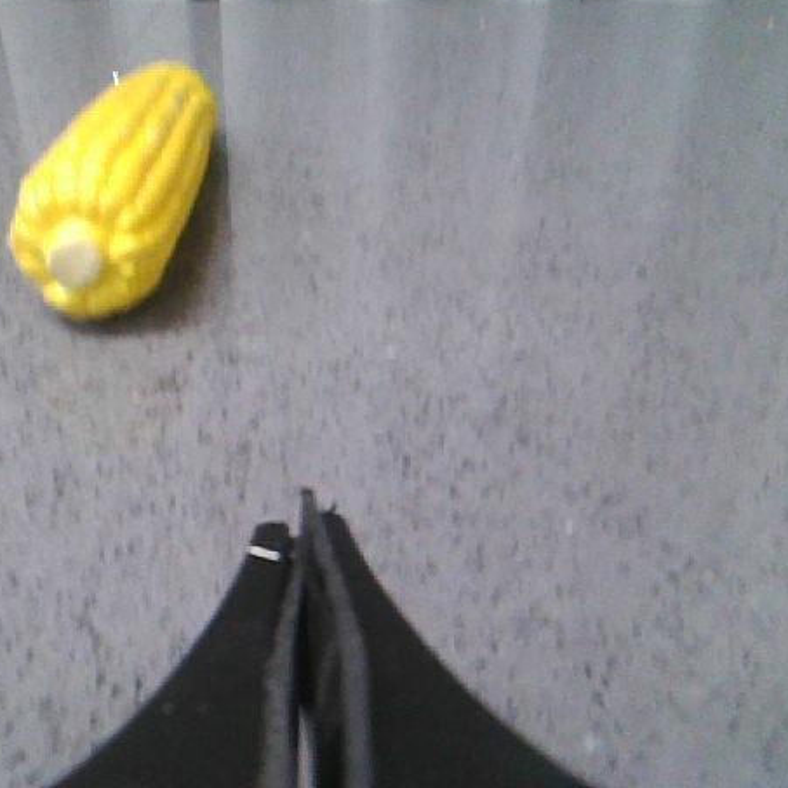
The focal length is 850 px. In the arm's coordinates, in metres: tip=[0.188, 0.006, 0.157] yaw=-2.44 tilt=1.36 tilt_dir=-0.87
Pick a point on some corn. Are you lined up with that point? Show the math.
Corn: pixel (106, 200)
Spot straight below the gripper: below the image
Offset right in the image: about -0.053 m
Offset up in the image: about 0.146 m
Image right, in the arm's axes = (cos(yaw), sin(yaw)) = (cos(-2.44), sin(-2.44)) = (-0.764, -0.645)
Image up, in the arm's axes = (-sin(yaw), cos(yaw)) = (0.645, -0.764)
Move = offset right * image right + offset up * image up = -0.053 * (-0.764, -0.645) + 0.146 * (0.645, -0.764) = (0.135, -0.077) m
Goal = tip + move = (0.188, 0.006) + (0.135, -0.077) = (0.323, -0.071) m
Distance to move = sqrt(0.135^2 + (-0.077)^2) = 0.155 m
Lined up (within 0.02 m)? 0.155 >= 0.02, so no
